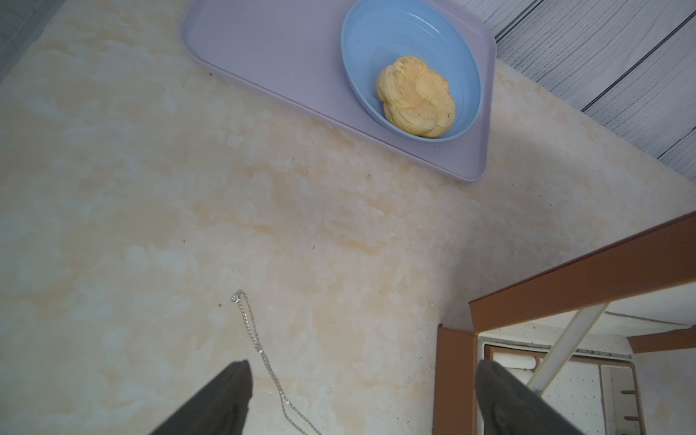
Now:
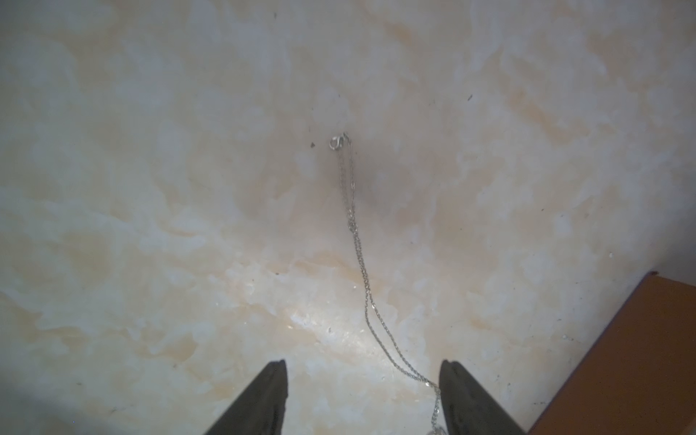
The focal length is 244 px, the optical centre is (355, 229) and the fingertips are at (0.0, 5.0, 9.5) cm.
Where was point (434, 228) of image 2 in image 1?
[315, 328]
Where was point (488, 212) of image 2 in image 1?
[347, 305]
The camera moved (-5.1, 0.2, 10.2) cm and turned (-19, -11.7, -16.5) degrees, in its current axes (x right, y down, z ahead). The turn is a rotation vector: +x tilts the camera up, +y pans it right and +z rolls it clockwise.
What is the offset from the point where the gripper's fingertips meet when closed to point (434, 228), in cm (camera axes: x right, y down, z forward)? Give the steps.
In image 1: (315, 328)
Lens distortion: small
With the camera's turn undone = (315, 328) rotated by (19, 11.7, 16.5) degrees = (353, 235)
Parallax in x = 353 − 434 = -81 px
Pixels from centre = 353 − 355 = -2 px
Depth = (focal length × move right − pixels from centre × move ahead) / parallax = (244 × (-5.1) − (-2) × 10.2) / (-81) = (-1244.4 − (-20.4)) / (-81) = -1224 / (-81) = 15.1 cm
Right of the camera = (x − centre x) × depth / focal length = (434 − 355) × 15.1 / 244 = 4.9 cm
Down from the camera = (y − centre y) × depth / focal length = (228 − 229) × 15.1 / 244 = -0.1 cm
Offset = (right, down, depth) − fingertips = (4.9, -0.1, 15.1) − (0.0, 5.0, 9.5) = (4.9, -5.1, 5.6) cm
Between the fingers? no
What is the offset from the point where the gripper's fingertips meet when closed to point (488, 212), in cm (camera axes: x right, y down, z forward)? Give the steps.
In image 1: (347, 305)
Lens distortion: small
With the camera's turn undone = (347, 305) rotated by (19, 11.7, 16.5) degrees = (387, 225)
Parallax in x = 387 − 488 = -101 px
Pixels from centre = 387 − 355 = 32 px
Depth = (focal length × move right − pixels from centre × move ahead) / parallax = (244 × (-5.1) − 32 × 10.2) / (-101) = (-1244.4 − 326.4) / (-101) = -1570.8 / (-101) = 15.6 cm
Right of the camera = (x − centre x) × depth / focal length = (488 − 355) × 15.6 / 244 = 8.5 cm
Down from the camera = (y − centre y) × depth / focal length = (212 − 229) × 15.6 / 244 = -1.1 cm
Offset = (right, down, depth) − fingertips = (8.5, -1.1, 15.6) − (0.0, 5.0, 9.5) = (8.5, -6.1, 6.1) cm
Between the fingers? no
